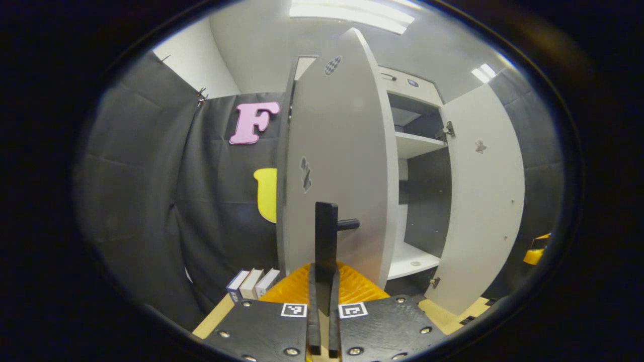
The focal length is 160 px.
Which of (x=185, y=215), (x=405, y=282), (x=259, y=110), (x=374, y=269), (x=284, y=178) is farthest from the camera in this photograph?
(x=259, y=110)

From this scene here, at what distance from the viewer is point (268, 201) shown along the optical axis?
78.9 centimetres

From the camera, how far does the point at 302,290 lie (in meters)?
0.080

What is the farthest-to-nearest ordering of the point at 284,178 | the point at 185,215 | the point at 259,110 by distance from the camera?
1. the point at 259,110
2. the point at 185,215
3. the point at 284,178

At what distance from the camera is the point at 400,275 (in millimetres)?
369

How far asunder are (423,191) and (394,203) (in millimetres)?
568

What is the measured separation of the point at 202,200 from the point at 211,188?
0.100m

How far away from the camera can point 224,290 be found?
71.7 cm

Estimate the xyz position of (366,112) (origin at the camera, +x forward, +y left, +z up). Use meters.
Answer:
(0.118, -0.038, 0.067)

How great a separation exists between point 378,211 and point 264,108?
1021 millimetres

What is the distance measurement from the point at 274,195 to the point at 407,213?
65.1 cm

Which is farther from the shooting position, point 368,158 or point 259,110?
point 259,110

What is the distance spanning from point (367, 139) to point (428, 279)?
0.642m

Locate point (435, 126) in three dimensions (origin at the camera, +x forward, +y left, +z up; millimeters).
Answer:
(434, -411, 232)

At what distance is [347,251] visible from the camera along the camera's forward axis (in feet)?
0.429

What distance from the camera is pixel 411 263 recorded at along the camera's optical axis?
1.398ft

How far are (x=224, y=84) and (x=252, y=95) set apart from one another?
1166 millimetres

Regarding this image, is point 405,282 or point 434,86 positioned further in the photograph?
point 405,282

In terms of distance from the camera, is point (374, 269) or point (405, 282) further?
point (405, 282)

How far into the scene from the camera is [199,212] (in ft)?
2.312

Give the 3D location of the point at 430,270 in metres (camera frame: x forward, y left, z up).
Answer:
(0.406, -0.404, -0.362)

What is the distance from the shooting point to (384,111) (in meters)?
0.102

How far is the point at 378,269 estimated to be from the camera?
0.095m
